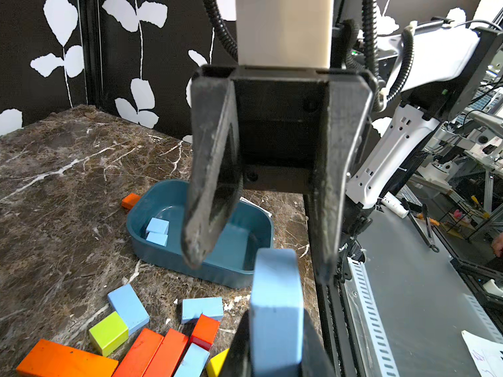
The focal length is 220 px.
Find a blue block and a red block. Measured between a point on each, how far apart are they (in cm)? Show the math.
Blue block: at (127, 305), depth ≈ 30.4 cm
Red block: at (127, 376), depth ≈ 25.4 cm
Gap across the image ≈ 6.1 cm
Depth gap = 30.4 - 25.4 = 5.0 cm
Distance = √(gap across the image² + depth gap²) = √(6.1² + 5.0²) = 7.9 cm
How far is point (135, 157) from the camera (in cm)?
56.4
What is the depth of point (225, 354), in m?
0.069
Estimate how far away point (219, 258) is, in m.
0.429
